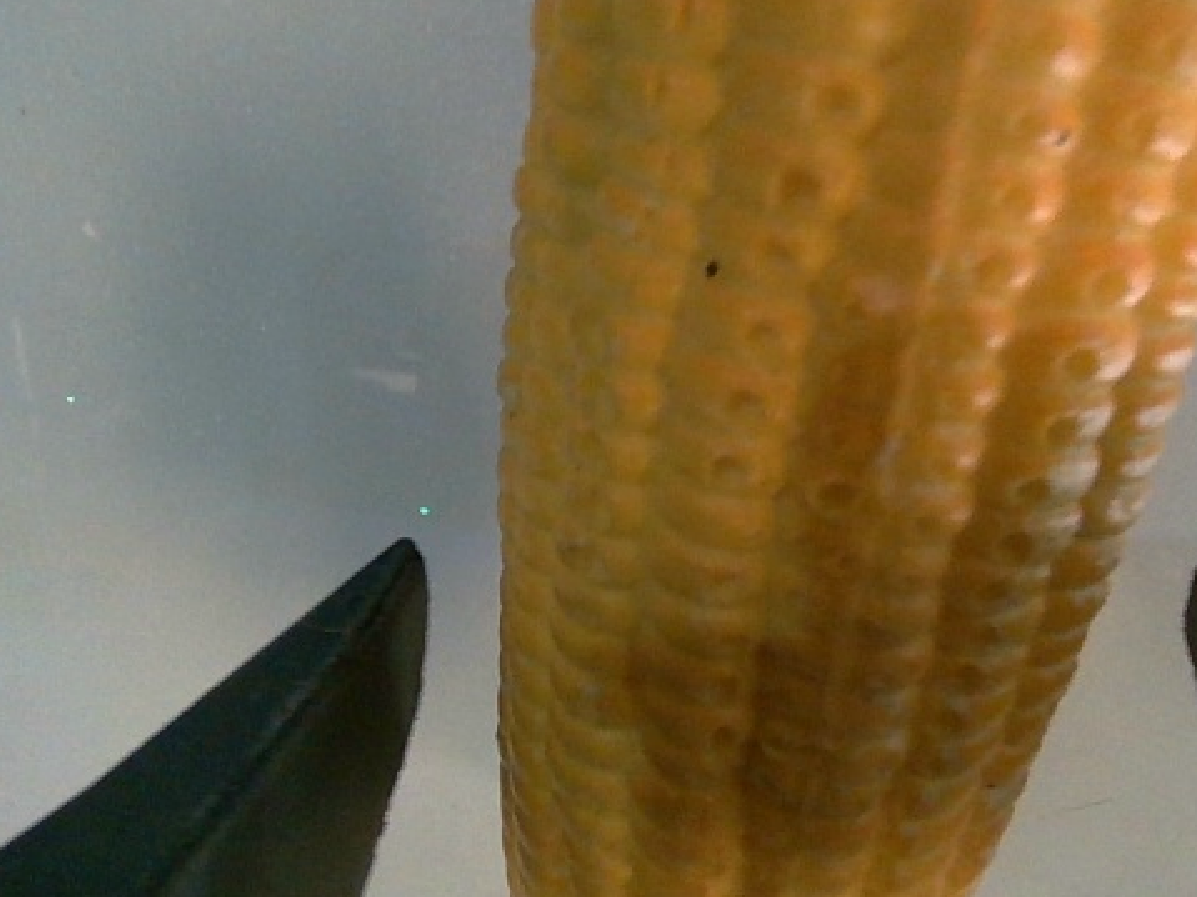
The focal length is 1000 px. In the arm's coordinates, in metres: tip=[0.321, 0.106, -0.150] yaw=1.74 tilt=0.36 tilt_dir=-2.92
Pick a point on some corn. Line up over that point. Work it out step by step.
Corn: pixel (800, 376)
Spot straight below the gripper: (803, 582)
Gap right in the image ≈ -0.004 m
Gap up in the image ≈ 0.027 m
Image right, in the arm's axes = (cos(yaw), sin(yaw)) = (cos(1.74), sin(1.74)) = (-0.168, 0.986)
Image up, in the arm's axes = (-sin(yaw), cos(yaw)) = (-0.986, -0.168)
Move = gap right × image right + gap up × image up = -0.004 × (-0.168, 0.986) + 0.027 × (-0.986, -0.168) = (-0.026, -0.008) m
Goal = tip + move = (0.321, 0.106) + (-0.026, -0.008) = (0.295, 0.098) m
Length of the move = √((-0.026)² + (-0.008)²) = 0.027 m
Lined up already (within 0.02 m)? 0.027 ≥ 0.02, so no
